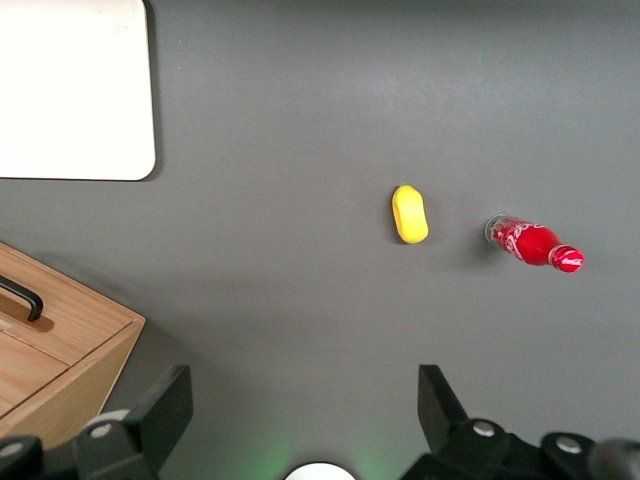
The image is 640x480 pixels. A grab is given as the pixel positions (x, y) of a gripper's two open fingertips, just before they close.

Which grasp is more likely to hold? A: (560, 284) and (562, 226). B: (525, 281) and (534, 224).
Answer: A

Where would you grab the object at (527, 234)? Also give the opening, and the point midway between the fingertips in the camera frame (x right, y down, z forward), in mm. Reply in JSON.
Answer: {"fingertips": [[545, 272], [567, 235]], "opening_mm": 47, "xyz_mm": [266, 16, 440]}

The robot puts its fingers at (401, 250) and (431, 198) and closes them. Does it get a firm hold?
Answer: Yes

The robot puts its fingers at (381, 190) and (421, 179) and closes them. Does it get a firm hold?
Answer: No

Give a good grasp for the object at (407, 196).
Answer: [[387, 218], [426, 209]]

